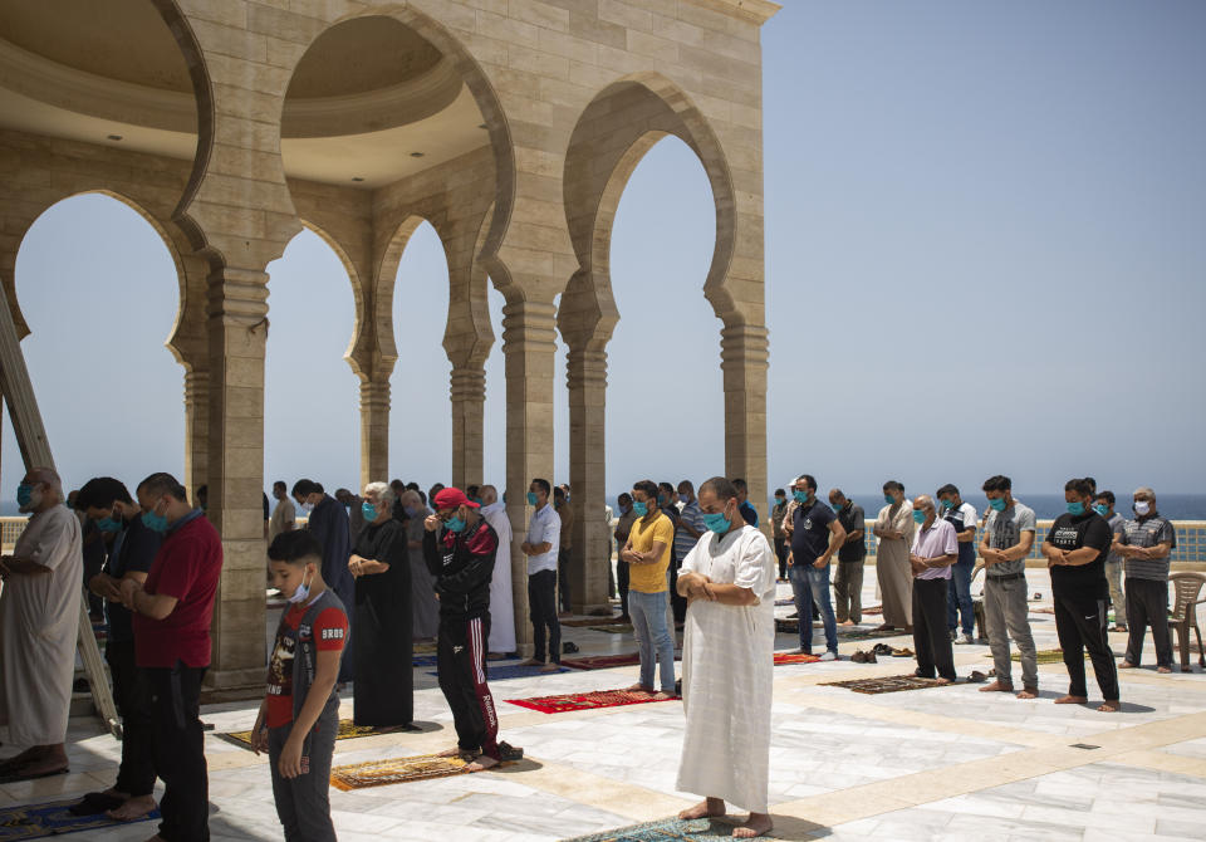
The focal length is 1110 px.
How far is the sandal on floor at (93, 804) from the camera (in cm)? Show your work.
Opposite edges: (69, 808), (125, 799)
Physical span ≈ 29.4 cm
Span in the image = √((125 − 69)² + (808 − 799)²) = 57 px
Depth = focal length × physical span / span in the image = 1110 × 29.4 / 57 = 572.5 cm
